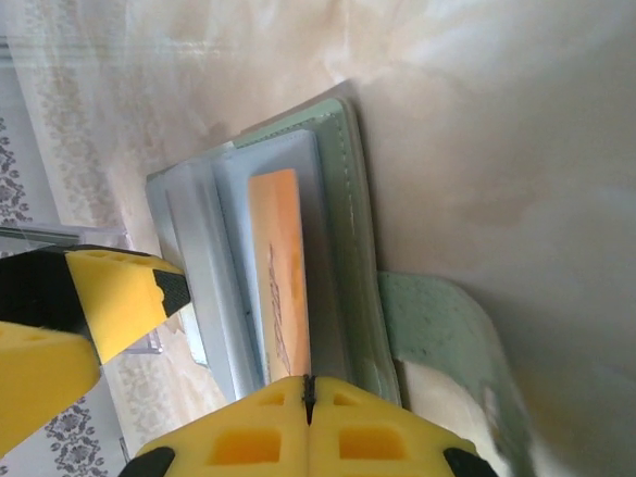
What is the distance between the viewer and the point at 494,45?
0.225ft

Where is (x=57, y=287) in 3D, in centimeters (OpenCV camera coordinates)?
(-12.6, 2.4, 20.2)

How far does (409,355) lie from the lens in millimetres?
101

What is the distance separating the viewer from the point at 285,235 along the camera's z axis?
4.39 inches

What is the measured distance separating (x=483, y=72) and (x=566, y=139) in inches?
0.70

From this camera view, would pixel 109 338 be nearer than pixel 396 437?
No

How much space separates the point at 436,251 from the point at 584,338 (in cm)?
3.0

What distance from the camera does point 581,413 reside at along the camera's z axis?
7.2 cm

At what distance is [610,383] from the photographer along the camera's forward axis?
67mm

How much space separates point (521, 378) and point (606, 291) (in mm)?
24

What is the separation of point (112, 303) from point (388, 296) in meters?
0.152

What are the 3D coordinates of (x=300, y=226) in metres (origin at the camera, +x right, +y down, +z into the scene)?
(-0.004, -0.003, 0.108)

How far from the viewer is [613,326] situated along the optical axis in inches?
2.54

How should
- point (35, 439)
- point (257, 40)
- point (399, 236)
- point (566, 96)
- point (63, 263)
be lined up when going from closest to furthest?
point (566, 96) < point (399, 236) < point (257, 40) < point (63, 263) < point (35, 439)

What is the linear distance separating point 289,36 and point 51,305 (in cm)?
17.7

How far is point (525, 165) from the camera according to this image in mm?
69

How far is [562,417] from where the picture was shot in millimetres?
74

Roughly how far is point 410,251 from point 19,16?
0.595 metres

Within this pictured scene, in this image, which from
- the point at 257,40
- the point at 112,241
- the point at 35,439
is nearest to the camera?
the point at 257,40

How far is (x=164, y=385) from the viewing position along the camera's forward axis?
0.335 metres

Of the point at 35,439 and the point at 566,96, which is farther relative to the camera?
the point at 35,439

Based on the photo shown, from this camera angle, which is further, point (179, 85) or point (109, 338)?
point (109, 338)

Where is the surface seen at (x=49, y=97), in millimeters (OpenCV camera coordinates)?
(-289, -152, 450)
